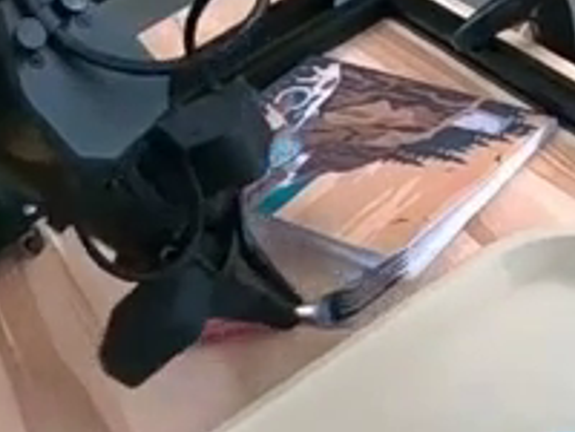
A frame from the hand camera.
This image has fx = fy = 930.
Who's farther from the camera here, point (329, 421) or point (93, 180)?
point (329, 421)
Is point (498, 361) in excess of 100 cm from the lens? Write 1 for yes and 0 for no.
0
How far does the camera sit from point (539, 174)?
57.2 cm
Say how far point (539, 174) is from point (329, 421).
20.9 cm
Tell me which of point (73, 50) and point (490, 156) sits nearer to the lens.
point (73, 50)
